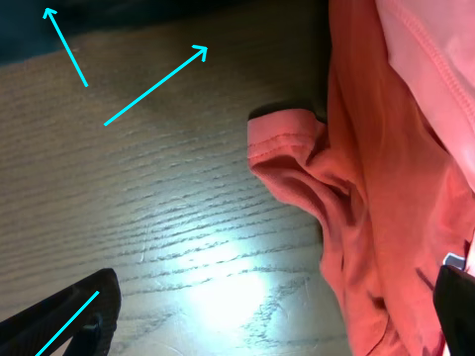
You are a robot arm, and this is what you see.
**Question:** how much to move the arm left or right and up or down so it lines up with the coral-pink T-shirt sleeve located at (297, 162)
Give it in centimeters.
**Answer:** right by 1.1, up by 1.0

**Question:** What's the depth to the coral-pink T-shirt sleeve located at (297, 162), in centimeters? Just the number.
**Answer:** 16.2

